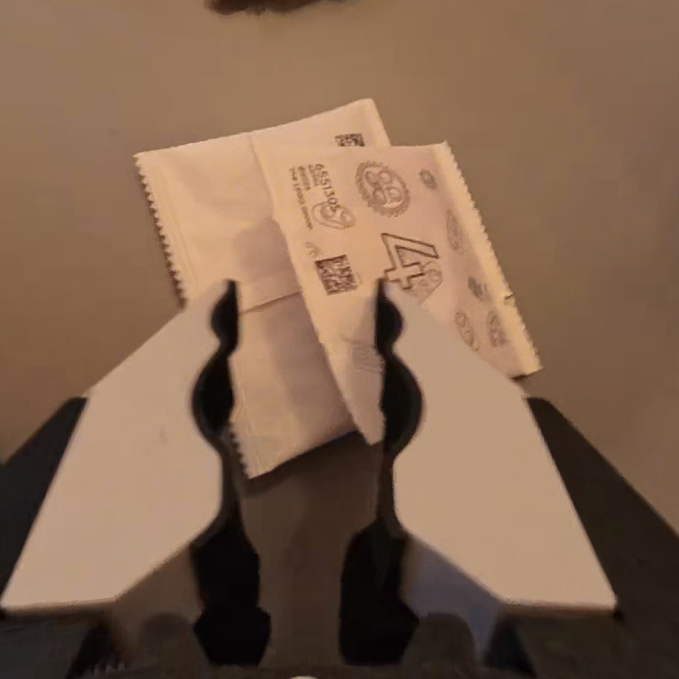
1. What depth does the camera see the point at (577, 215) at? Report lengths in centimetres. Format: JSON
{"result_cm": 21.6}
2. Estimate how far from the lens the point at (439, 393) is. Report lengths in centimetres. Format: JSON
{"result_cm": 9.6}
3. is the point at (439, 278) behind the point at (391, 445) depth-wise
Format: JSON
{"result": true}
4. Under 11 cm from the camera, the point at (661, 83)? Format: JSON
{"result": false}
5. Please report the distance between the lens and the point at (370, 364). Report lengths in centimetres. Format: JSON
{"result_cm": 15.1}
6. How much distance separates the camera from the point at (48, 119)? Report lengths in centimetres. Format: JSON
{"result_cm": 17.5}
